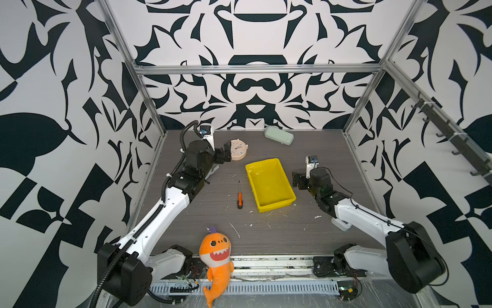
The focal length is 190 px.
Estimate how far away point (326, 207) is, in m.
0.637
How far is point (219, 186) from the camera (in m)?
1.011
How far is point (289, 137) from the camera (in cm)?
115.6
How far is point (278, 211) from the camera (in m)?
0.902
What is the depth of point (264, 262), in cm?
76.9
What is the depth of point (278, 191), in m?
0.966
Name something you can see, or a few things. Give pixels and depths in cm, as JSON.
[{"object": "orange shark plush toy", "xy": [214, 250], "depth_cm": 72.1}, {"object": "yellow plastic bin", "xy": [272, 189], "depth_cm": 98.7}, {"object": "green glasses case", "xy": [273, 133], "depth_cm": 119.3}]
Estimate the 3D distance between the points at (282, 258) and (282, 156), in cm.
53.6
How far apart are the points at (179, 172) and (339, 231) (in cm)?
71.8
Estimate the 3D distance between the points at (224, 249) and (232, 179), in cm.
36.8
